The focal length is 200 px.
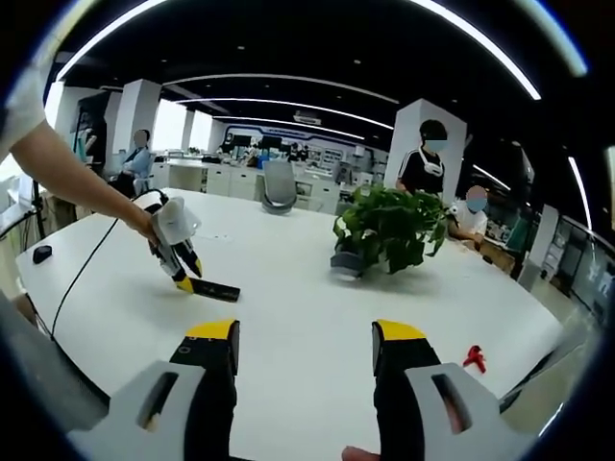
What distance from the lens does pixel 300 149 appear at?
4.84 meters

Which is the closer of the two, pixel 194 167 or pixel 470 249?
pixel 470 249

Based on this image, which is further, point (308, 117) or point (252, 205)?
point (308, 117)

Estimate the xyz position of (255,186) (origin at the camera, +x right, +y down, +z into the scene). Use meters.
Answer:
(-0.742, -0.643, 2.851)

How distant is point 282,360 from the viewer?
284 millimetres

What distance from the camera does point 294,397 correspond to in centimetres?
22.1

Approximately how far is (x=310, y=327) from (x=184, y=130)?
6.26 m

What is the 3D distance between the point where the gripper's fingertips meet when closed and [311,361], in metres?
0.23

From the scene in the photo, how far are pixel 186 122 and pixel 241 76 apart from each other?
91.59 inches

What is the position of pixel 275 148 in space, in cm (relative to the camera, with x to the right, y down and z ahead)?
(-77.9, -209.3, 481.5)

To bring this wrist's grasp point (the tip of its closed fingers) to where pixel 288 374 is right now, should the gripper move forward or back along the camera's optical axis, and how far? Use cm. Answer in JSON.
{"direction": "forward", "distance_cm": 13.2}

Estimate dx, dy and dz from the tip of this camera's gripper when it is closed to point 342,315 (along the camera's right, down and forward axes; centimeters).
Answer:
(7.0, 13.4, 29.4)

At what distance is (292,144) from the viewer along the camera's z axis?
4.88 meters

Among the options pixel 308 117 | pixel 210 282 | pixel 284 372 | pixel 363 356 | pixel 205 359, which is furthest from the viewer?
pixel 308 117

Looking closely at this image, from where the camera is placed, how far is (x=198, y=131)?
4816 millimetres

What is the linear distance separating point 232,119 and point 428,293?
6276 mm

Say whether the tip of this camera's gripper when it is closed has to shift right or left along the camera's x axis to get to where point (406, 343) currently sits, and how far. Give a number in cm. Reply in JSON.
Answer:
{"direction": "right", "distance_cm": 3.8}

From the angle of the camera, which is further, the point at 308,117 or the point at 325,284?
the point at 308,117

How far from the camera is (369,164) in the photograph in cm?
473.8

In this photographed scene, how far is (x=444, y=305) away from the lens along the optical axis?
1.620 ft

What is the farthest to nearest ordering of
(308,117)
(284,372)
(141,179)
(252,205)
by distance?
1. (308,117)
2. (141,179)
3. (252,205)
4. (284,372)

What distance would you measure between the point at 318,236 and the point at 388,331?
0.78 m

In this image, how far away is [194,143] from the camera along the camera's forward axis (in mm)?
4806

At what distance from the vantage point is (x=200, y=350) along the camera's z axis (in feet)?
0.24

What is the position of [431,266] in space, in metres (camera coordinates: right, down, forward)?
(0.565, 0.160, 0.776)

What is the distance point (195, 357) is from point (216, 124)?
656.0 centimetres

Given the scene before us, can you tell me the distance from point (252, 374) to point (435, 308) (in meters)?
0.52
